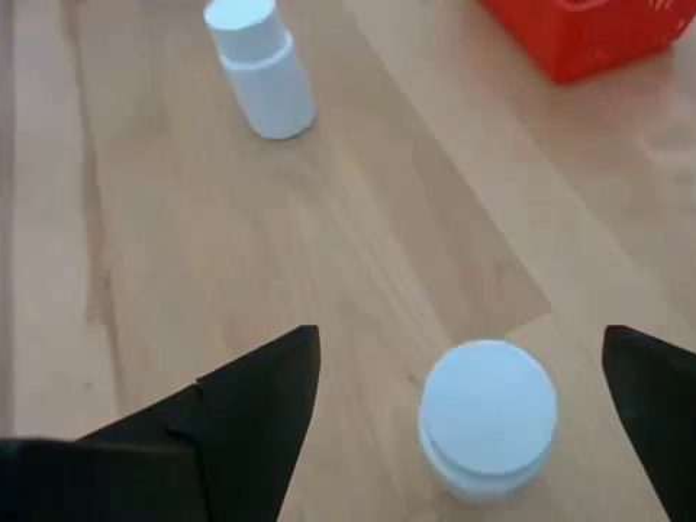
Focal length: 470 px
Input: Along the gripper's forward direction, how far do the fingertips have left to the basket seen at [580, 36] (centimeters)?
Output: 19 cm along the approach axis.
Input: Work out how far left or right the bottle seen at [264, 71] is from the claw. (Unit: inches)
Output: Maybe 3 in left.
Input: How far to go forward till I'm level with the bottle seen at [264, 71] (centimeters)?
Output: The bottle seen at [264, 71] is 16 cm ahead.
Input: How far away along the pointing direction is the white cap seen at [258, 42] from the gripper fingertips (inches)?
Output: Around 6 in forward.
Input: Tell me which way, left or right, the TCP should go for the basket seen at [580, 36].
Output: For the basket seen at [580, 36], it's right.
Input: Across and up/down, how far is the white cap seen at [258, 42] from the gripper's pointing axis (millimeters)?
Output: It's 87 mm left and 77 mm up in the gripper's frame.
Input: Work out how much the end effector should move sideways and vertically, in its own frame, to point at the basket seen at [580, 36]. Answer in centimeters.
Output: In the end effector's frame, pointing the fingers straight at the basket seen at [580, 36] calls for a shift of 8 cm right and 8 cm up.
